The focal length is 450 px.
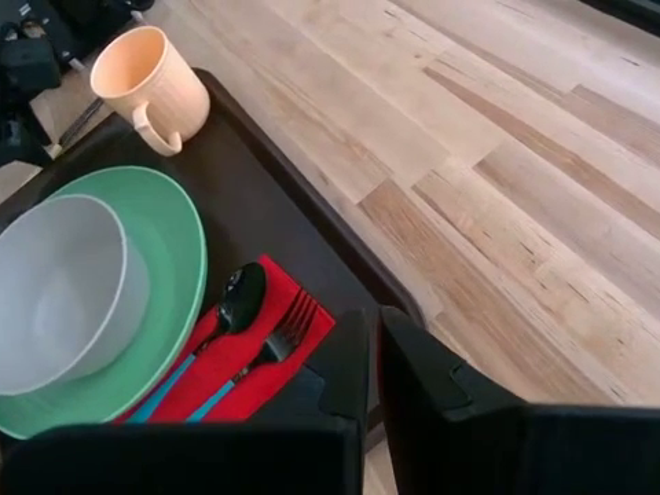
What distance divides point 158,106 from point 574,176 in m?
0.364

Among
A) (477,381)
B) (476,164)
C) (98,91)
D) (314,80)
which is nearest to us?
(477,381)

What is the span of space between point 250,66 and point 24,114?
257 mm

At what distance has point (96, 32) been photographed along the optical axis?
1.965 ft

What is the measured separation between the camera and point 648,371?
273mm

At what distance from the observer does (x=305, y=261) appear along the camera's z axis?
37.4cm

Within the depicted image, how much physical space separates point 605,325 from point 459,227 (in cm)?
11.8

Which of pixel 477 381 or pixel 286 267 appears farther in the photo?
pixel 286 267

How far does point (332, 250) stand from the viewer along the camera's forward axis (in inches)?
14.58

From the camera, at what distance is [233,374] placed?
1.142 ft

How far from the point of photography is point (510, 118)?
373 millimetres

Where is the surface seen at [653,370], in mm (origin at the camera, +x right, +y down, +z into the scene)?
(198, 75, 272)

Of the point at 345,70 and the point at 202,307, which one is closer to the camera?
the point at 202,307

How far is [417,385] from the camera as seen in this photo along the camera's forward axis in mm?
70

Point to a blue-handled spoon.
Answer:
[226, 319]

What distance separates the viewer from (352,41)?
1.530 ft

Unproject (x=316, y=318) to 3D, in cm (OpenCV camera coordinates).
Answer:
(-1.0, 5.4, 34.3)

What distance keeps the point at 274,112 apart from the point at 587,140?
0.288 m
